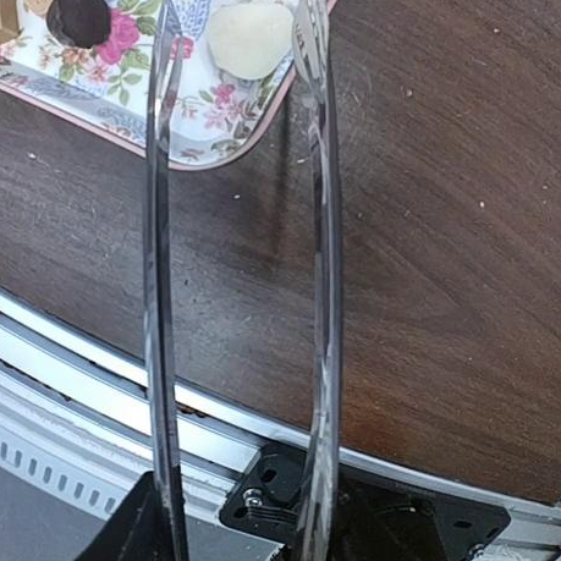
Counting only the direction the gripper points, the pink floral tray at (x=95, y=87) is ahead of the jaw tips by 11.7 centimeters.
The sideways correction needed to align the end effector with the pink floral tray is 6.3 centimeters to the left.
To line the gripper up with the pink floral tray in its own frame, it must move 9.3 centimeters up.
